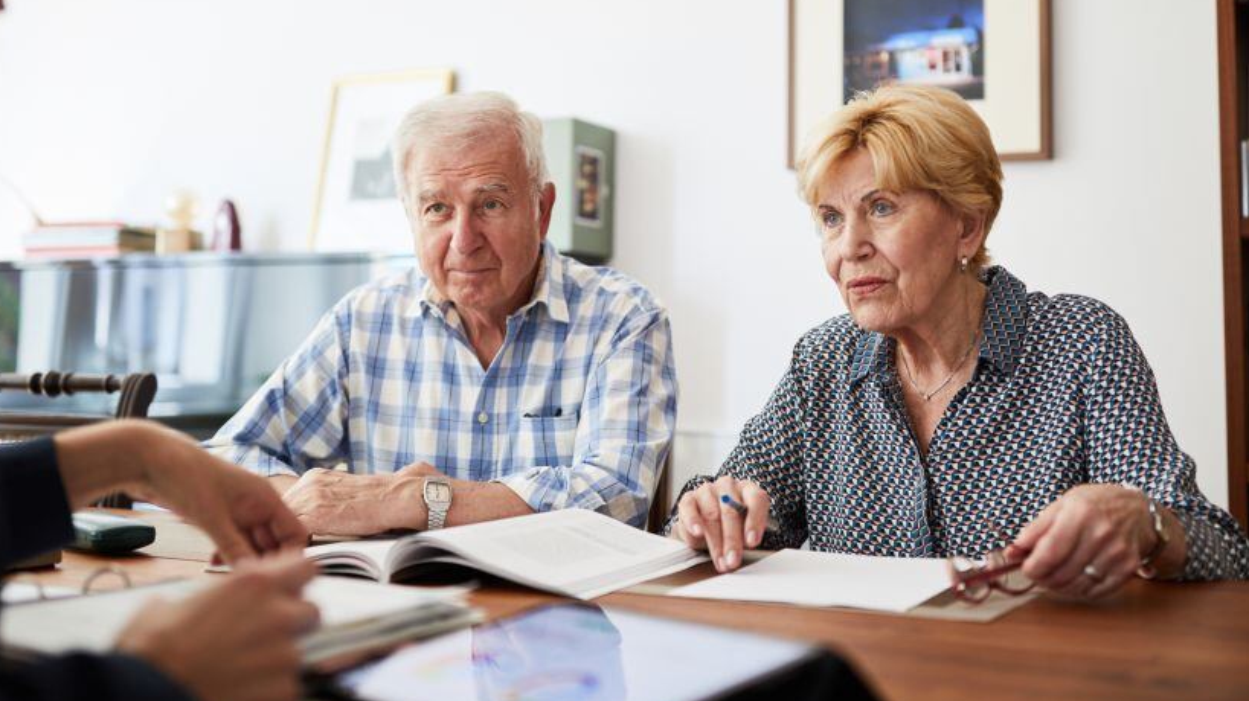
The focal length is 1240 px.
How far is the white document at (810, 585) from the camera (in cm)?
113.6
